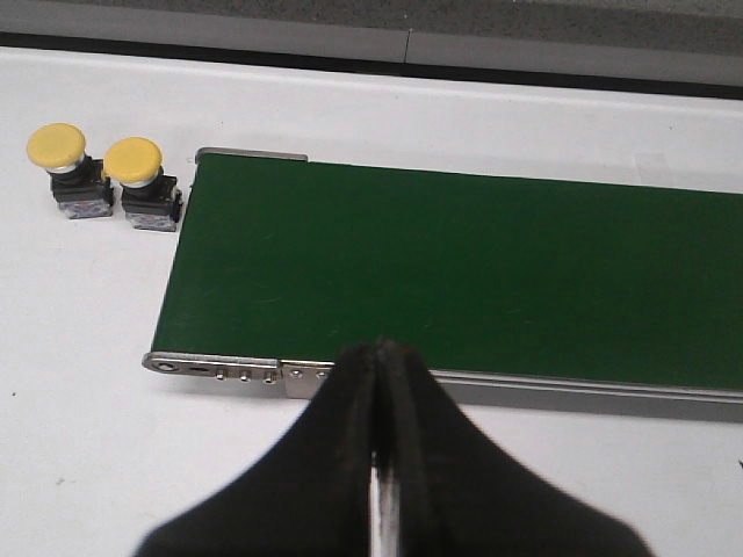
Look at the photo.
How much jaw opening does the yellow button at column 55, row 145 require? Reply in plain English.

Roughly 38 millimetres.

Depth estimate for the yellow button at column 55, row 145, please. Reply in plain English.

Roughly 395 millimetres from the viewpoint.

